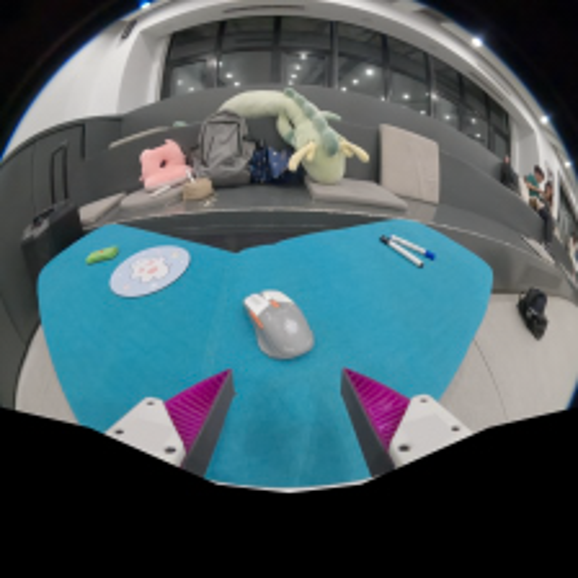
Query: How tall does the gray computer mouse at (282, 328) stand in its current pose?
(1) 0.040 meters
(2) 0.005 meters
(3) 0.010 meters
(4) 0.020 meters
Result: (1)
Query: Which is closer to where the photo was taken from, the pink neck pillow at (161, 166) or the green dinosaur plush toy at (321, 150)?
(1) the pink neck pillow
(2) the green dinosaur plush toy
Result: (2)
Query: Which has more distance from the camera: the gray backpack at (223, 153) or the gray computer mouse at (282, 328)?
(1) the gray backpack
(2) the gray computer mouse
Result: (1)
